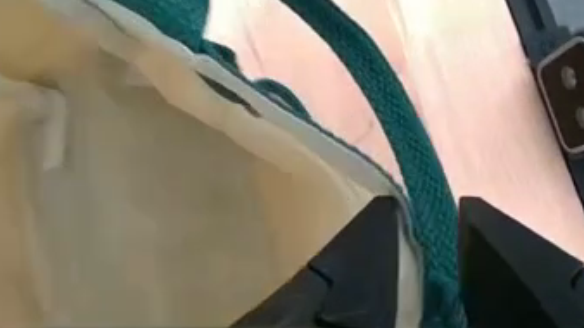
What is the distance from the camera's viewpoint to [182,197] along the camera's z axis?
9.68 inches

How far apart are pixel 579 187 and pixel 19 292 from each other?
244mm

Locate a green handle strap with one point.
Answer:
[342,31]

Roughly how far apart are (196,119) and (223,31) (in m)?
0.046

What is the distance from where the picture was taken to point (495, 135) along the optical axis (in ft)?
0.819

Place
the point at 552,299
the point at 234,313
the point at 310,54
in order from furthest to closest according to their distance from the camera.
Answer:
the point at 310,54
the point at 234,313
the point at 552,299

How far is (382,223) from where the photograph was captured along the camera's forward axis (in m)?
0.091

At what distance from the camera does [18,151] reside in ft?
0.833

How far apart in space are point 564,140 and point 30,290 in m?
0.234

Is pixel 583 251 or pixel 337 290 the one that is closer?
pixel 337 290

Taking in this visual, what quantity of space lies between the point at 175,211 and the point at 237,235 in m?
0.028

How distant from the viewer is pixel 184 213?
0.803ft

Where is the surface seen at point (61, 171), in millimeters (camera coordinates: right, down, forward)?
(-95, 3, 251)

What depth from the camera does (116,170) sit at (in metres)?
0.249

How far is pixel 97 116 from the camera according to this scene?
25.1 centimetres

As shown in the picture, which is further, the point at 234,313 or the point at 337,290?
the point at 234,313

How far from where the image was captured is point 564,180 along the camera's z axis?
9.60 inches

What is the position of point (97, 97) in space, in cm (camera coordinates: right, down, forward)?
(-8.1, -2.9, 25.2)
